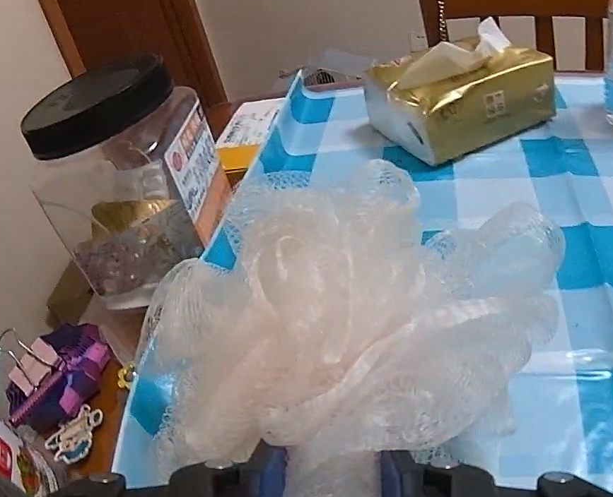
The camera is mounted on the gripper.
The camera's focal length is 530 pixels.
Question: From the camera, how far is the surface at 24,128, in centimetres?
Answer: About 25.9 centimetres

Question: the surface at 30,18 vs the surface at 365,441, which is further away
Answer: The surface at 30,18

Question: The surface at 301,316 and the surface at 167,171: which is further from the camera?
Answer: The surface at 167,171

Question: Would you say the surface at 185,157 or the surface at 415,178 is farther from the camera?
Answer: The surface at 415,178

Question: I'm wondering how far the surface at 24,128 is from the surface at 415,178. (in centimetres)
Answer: About 26.2 centimetres

